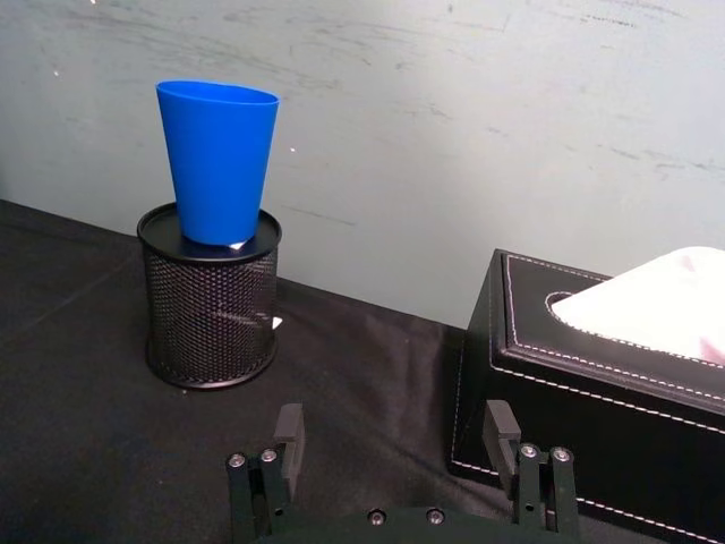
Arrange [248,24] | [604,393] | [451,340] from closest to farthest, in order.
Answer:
[604,393] < [451,340] < [248,24]

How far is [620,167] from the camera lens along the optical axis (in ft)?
1.751

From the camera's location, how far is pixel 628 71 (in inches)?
19.24

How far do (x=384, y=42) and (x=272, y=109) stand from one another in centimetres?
37.7

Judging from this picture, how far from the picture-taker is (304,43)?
56.9 cm

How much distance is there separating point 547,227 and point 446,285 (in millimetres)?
163

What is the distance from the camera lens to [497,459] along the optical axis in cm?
14.3

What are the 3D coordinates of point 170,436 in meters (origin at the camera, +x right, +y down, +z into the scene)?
(-0.110, 0.094, 0.254)

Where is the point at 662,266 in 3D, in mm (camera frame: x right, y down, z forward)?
(167, -3, 246)

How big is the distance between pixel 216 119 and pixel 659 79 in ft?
1.637

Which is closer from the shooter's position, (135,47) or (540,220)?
(540,220)

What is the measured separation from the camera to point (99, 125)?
0.708m

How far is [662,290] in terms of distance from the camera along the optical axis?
0.244m

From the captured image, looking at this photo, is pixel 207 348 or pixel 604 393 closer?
pixel 604 393

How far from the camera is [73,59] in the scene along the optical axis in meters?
0.670

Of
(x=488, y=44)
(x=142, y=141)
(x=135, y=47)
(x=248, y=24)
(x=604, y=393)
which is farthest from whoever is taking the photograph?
(x=142, y=141)

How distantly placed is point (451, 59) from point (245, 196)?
0.396 meters

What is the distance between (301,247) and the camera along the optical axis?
2.323 ft

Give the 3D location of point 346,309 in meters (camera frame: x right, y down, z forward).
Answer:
(-0.014, 0.032, 0.387)

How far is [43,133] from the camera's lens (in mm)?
745

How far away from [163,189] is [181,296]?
0.549 meters

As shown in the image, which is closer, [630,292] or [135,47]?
[630,292]

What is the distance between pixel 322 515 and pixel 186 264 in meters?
0.149
